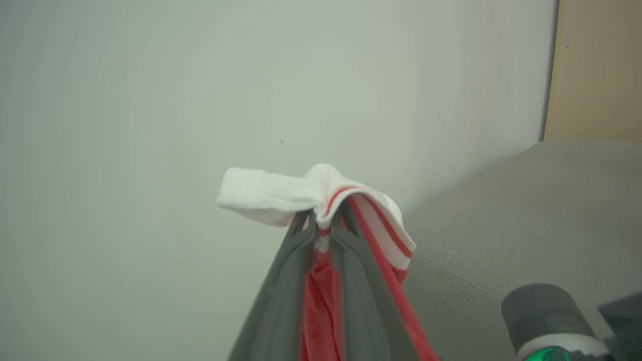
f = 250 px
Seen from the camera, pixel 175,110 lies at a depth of 44 cm.
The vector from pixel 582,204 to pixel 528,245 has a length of 23 cm.
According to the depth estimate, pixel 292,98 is 55 cm from the camera.
